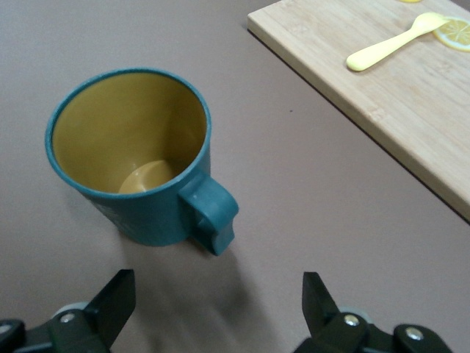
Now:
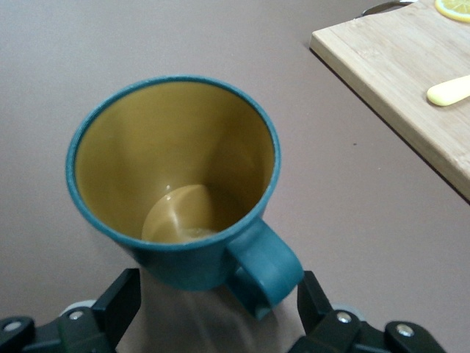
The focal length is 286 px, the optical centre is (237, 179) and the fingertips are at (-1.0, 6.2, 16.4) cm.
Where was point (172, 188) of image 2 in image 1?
[138, 165]
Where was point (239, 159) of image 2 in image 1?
[188, 133]
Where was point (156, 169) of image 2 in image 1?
[121, 149]
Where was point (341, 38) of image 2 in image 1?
[273, 18]
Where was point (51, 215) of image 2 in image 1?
[32, 202]
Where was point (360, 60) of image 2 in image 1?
[290, 37]
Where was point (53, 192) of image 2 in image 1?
[29, 183]
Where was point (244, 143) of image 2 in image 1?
[189, 119]
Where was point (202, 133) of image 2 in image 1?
[154, 115]
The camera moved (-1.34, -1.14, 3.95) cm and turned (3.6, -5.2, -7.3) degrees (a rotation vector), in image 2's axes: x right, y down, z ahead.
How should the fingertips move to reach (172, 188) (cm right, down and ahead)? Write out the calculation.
Match in image 1: (138, 165)
Lens distortion: small
With the camera's turn undone = (138, 165) rotated by (-3.6, 5.2, 7.3) degrees = (168, 173)
Disparity in y = 173 − 188 = -15 px
Pixels from centre = 173 − 179 = -6 px
Depth = (focal length × move down − pixels from centre × move ahead) / disparity = (286 × (-1.14) − (-6) × 3.95) / (-15) = (-326.04 − (-23.7)) / (-15) = -302.34 / (-15) = 20.2 cm
Right of the camera = (x − centre x) × depth / focal length = (172 − 237) × 20.2 / 286 = -4.6 cm
Down from the camera = (y − centre y) × depth / focal length = (188 − 179) × 20.2 / 286 = 0.6 cm
From the fingertips = (right, down, depth) − fingertips = (-4.6, 0.6, 20.2) − (-1.0, 6.2, 16.4) = (-3.6, -5.6, 3.8) cm
Between the fingers? no
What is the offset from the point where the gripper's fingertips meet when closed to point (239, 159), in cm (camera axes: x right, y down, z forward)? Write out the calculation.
Match in image 1: (188, 133)
Lens distortion: small
With the camera's turn undone = (188, 133) rotated by (-3.6, 5.2, 7.3) degrees = (220, 148)
Disparity in x = 220 − 239 = -19 px
Pixels from centre = 220 − 237 = -17 px
Depth = (focal length × move right − pixels from centre × move ahead) / disparity = (286 × (-1.34) − (-17) × 3.95) / (-19) = (-383.24 − (-67.15)) / (-19) = -316.09 / (-19) = 16.6 cm
Right of the camera = (x − centre x) × depth / focal length = (239 − 237) × 16.6 / 286 = 0.1 cm
Down from the camera = (y − centre y) × depth / focal length = (159 − 179) × 16.6 / 286 = -1.2 cm
From the fingertips = (right, down, depth) − fingertips = (0.1, -1.2, 16.6) − (-1.0, 6.2, 16.4) = (1.1, -7.4, 0.2) cm
Between the fingers? no
